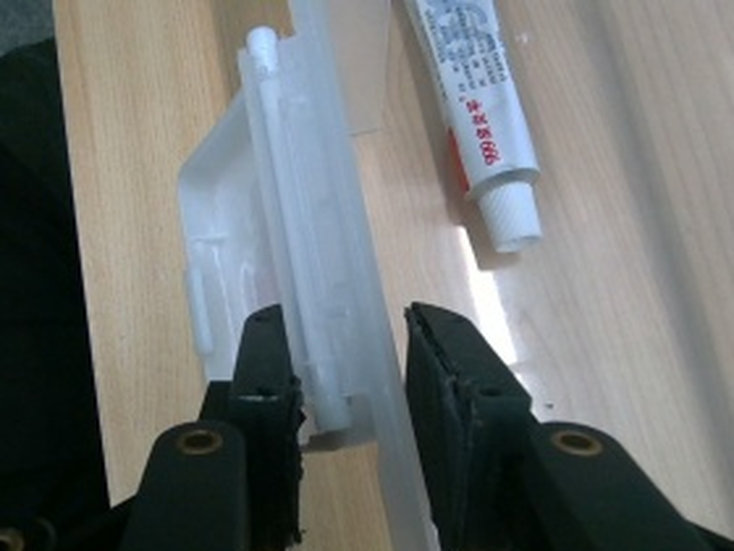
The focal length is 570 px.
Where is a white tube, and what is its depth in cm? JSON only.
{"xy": [502, 190], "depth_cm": 16.0}
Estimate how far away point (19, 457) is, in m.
0.20
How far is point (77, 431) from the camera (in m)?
0.22
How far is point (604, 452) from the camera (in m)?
0.07
